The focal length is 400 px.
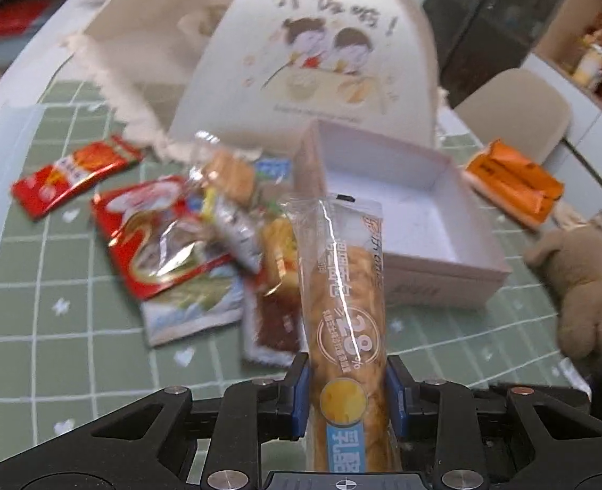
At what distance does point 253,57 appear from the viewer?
1.408 ft

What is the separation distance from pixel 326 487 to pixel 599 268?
51.1 cm

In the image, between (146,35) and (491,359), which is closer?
(491,359)

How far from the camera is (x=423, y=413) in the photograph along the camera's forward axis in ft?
0.300

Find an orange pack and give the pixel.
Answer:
(514, 180)

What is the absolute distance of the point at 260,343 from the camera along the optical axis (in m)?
0.293

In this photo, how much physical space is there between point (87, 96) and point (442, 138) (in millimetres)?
591

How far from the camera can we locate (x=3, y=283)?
0.262m

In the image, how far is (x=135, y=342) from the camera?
0.273 m

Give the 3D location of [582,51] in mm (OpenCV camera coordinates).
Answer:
(1041, -767, 1104)

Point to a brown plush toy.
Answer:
(588, 279)

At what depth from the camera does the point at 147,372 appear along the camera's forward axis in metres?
0.261

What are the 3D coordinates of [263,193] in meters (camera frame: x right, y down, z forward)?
(-0.039, -0.054, 0.413)

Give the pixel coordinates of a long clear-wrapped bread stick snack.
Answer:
(344, 300)

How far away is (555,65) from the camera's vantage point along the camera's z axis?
1.145 m

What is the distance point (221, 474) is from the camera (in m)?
0.061

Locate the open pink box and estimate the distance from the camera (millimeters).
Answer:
[450,284], 364 millimeters

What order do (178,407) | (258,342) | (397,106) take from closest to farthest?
(178,407)
(258,342)
(397,106)

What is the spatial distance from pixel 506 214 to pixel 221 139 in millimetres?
444

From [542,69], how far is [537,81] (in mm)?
91

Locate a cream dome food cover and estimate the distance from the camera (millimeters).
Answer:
[312,55], 451 millimeters

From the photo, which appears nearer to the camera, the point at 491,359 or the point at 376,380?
the point at 376,380
